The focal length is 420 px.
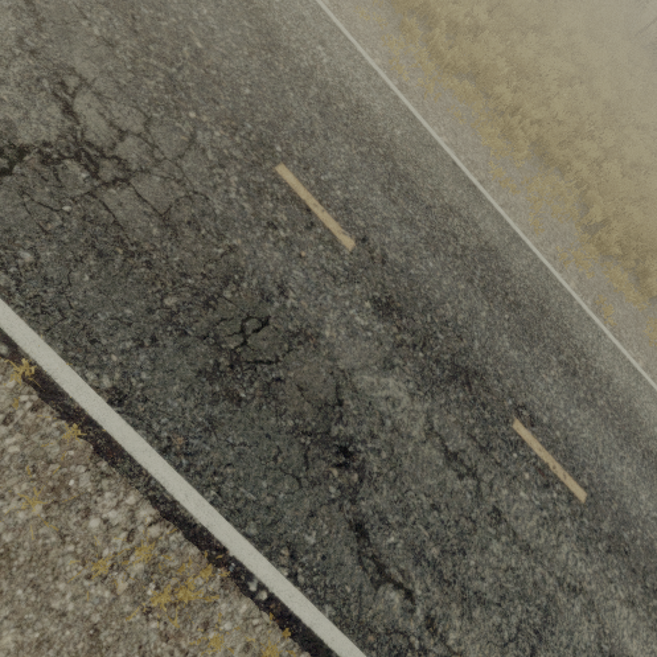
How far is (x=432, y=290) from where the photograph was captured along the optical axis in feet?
21.1

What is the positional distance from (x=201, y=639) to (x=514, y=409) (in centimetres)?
496

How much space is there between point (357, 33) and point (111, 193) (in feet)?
20.5

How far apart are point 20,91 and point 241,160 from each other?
8.06ft

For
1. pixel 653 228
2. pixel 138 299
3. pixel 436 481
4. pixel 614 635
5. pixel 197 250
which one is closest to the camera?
pixel 138 299

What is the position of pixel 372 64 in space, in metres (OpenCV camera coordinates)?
(0.78, -4.89, 7.61)

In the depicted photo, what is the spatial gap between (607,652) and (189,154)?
840cm

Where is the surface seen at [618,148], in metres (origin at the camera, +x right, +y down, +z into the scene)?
(8.18, -5.15, 12.31)

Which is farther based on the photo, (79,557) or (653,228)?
(653,228)

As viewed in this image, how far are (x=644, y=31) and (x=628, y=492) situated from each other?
61.7 ft

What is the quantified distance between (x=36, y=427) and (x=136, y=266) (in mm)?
1776

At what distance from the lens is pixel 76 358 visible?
3.87 m

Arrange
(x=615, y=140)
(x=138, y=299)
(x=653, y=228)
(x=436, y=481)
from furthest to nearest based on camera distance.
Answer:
1. (x=615, y=140)
2. (x=653, y=228)
3. (x=436, y=481)
4. (x=138, y=299)

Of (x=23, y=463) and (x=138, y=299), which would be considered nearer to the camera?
(x=23, y=463)

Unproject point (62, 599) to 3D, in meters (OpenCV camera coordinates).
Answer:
(-2.22, 2.24, 3.50)

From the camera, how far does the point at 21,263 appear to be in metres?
3.83

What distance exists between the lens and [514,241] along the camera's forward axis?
8.10 metres

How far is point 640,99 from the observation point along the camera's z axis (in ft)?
47.1

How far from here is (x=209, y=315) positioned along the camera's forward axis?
4.59 m

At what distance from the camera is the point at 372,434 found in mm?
5182

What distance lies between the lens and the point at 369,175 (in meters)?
6.50

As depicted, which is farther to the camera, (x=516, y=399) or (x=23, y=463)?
(x=516, y=399)

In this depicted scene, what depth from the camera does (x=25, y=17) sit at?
4425 mm
